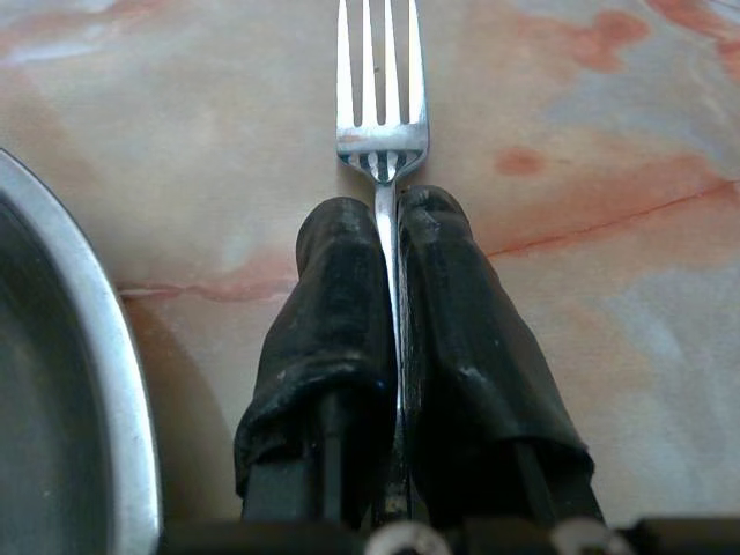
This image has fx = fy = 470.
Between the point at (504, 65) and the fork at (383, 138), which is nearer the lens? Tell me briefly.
The fork at (383, 138) is closer.
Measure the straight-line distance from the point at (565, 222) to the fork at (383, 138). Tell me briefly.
About 5.2 cm.
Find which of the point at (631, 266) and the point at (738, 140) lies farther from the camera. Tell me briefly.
The point at (738, 140), by depth.
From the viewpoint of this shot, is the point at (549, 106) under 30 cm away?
yes
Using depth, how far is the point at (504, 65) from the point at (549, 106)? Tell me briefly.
Straight line: 2.1 cm.
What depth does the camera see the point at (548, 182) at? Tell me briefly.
It's about 12.3 cm away.
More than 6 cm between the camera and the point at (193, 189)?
yes
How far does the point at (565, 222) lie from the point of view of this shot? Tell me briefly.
About 11.7 cm from the camera.
